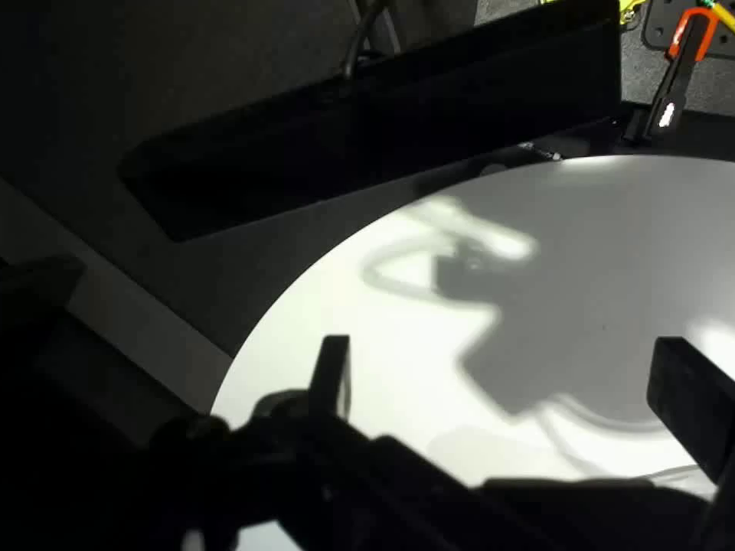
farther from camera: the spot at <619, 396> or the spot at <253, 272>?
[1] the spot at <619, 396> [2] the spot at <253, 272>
2

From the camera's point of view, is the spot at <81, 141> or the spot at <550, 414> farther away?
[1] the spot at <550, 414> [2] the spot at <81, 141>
2

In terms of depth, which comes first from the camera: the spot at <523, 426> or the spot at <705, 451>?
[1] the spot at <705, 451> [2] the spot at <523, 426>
1

